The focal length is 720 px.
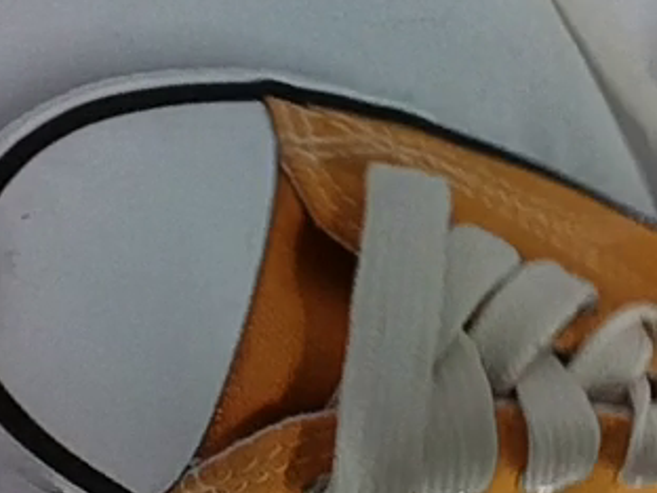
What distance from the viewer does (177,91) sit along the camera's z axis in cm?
14.0

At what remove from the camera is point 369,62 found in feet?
0.520

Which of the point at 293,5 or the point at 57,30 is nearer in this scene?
the point at 57,30

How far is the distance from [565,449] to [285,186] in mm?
75

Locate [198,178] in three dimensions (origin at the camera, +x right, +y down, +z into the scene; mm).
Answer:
(-26, -13, 140)

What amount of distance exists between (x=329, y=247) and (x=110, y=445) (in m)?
0.059

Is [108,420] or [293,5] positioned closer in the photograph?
[108,420]

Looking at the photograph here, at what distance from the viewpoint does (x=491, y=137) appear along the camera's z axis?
0.169 m

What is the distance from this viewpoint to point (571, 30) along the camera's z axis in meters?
0.185

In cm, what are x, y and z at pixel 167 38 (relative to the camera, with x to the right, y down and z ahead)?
(-3.4, -4.2, 14.1)

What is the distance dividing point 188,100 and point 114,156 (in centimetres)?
1.9

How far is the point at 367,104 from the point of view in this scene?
0.513ft

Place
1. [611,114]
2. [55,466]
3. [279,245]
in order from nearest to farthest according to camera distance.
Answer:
1. [55,466]
2. [279,245]
3. [611,114]

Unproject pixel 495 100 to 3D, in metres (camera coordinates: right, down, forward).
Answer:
(0.041, -0.036, 0.171)

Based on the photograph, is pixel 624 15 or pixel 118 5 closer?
pixel 118 5

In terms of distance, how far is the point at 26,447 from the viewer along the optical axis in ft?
0.399

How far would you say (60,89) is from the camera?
131 millimetres

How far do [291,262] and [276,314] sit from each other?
1.1 centimetres

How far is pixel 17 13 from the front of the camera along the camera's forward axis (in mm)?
129

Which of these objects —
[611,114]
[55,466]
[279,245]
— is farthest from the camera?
[611,114]

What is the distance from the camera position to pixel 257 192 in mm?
145

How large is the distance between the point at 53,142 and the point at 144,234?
2.5cm

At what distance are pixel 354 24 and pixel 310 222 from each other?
1.89 inches
